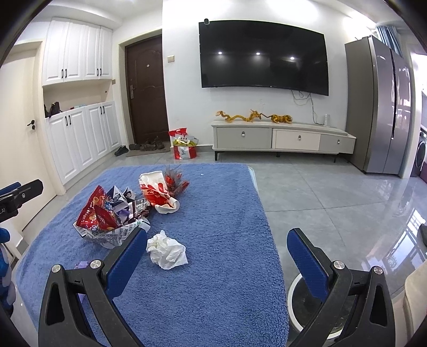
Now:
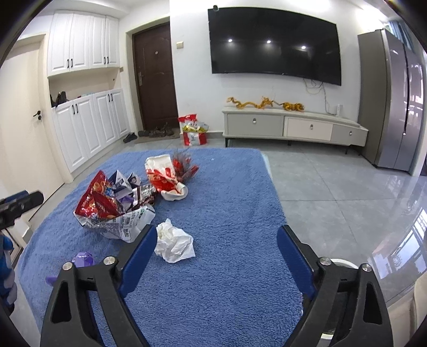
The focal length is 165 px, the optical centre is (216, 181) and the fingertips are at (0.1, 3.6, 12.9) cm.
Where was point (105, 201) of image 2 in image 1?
[105, 214]
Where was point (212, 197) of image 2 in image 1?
[201, 210]
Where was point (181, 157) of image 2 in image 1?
[172, 173]
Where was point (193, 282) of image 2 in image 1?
[187, 286]
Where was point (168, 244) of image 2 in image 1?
[163, 252]
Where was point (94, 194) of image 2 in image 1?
[95, 207]
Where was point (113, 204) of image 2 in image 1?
[112, 217]
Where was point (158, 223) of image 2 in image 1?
[153, 235]
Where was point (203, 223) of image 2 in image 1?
[194, 234]
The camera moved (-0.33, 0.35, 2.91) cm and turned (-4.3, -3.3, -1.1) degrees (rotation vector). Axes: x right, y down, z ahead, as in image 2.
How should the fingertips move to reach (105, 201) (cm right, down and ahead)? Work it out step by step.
Match in image 1: (105, 214)
Lens distortion: too large to triangulate
Estimated depth ~ 19.7 cm
Right of the camera ~ -16.0 cm
Down from the camera ~ 2.8 cm
From the fingertips = (right, down, depth) - fingertips = (-16.0, 2.8, 19.7) - (0.1, 3.6, 12.9) = (-16.1, -0.8, 6.8) cm
Between the fingers? no
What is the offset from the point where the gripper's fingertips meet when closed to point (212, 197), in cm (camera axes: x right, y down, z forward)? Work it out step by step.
Match in image 1: (201, 210)
Lens distortion: small
Without the rotation = (201, 210) rotated by (4.3, 3.3, 1.1) degrees = (210, 197)
Shift in x = 210 - 212 = -2 px, too small to triangulate
Estimated depth ~ 31.9 cm
Right of the camera = (x - centre x) * depth / focal length = (212 - 216) * 31.9 / 165 = -0.8 cm
Down from the camera = (y - centre y) * depth / focal length = (197 - 181) * 31.9 / 165 = 3.1 cm
From the fingertips = (right, down, depth) - fingertips = (-0.8, 3.1, 31.9) - (0.1, 3.6, 12.9) = (-0.9, -0.5, 19.0) cm
Between the fingers? no
